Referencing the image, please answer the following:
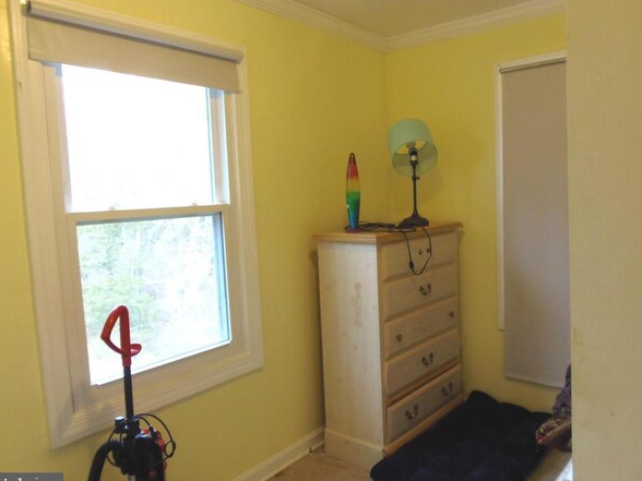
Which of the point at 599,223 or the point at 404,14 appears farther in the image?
the point at 404,14

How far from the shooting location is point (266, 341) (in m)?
2.40

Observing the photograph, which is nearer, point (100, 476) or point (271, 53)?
point (100, 476)

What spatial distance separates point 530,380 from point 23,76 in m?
2.72

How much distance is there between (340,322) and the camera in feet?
8.15

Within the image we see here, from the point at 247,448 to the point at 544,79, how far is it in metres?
2.37

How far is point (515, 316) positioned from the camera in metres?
2.76

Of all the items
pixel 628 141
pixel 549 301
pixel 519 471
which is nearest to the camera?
pixel 628 141

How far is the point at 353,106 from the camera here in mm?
2866

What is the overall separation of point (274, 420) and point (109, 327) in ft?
3.75

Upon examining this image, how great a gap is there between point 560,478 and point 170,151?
1.80 metres

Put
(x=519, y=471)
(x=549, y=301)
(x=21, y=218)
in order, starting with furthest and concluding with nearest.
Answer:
1. (x=549, y=301)
2. (x=519, y=471)
3. (x=21, y=218)

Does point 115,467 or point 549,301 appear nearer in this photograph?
point 115,467

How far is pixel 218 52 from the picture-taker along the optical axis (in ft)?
6.89

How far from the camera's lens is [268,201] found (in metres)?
2.38

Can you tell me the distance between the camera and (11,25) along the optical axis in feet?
5.03

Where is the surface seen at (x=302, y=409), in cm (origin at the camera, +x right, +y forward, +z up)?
(-9, 261, -89)

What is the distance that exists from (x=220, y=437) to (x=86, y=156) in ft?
4.27

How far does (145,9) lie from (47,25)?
15.4 inches

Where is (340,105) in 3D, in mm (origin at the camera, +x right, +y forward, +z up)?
(108, 2778, 761)

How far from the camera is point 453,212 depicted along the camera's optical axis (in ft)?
9.70

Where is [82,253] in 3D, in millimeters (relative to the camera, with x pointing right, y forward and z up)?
(-850, 1775, -47)

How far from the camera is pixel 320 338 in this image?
269cm
